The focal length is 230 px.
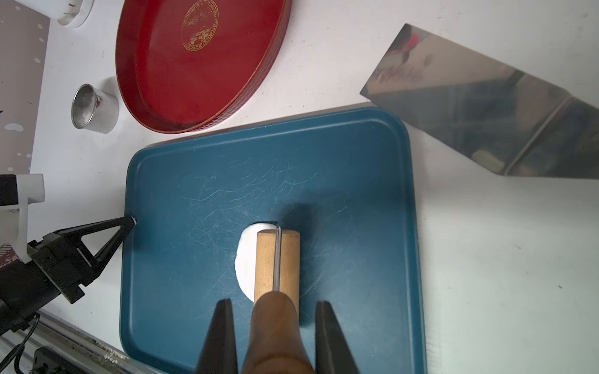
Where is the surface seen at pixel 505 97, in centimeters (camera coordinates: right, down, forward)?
(16.2, -6.6, 18.7)

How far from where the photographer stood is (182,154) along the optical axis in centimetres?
31.1

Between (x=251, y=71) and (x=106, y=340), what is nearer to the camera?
(x=251, y=71)

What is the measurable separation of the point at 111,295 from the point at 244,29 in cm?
41.4

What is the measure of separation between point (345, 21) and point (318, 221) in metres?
0.20

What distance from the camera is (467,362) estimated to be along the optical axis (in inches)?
7.33

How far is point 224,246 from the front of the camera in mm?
274

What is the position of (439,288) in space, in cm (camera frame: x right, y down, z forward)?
(11.4, 7.7, 19.6)

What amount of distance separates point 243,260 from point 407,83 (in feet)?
0.70

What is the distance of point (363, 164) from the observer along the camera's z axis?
221mm

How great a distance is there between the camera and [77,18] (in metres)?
0.44

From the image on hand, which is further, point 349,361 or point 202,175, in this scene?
point 202,175

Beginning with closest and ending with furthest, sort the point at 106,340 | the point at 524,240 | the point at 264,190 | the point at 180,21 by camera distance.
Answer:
the point at 524,240 → the point at 264,190 → the point at 180,21 → the point at 106,340

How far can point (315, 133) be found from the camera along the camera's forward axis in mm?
242

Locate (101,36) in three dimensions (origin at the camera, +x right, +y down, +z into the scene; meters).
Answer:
(-0.373, -0.264, 0.422)

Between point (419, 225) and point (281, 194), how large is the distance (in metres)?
0.13

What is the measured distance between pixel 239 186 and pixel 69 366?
0.43 m

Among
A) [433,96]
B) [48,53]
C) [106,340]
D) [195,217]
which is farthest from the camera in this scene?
[48,53]

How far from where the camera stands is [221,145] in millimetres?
287

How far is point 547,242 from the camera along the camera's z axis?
0.17 m

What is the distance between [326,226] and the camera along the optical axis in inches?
9.08

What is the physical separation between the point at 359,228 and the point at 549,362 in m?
0.15

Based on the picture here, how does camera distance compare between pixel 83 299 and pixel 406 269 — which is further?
pixel 83 299
